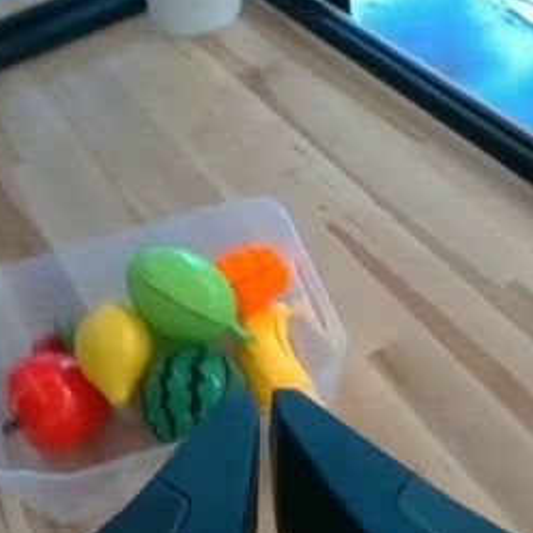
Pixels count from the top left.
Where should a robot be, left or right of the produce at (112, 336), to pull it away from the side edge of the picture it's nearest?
right
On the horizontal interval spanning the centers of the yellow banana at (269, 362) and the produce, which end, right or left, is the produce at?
left
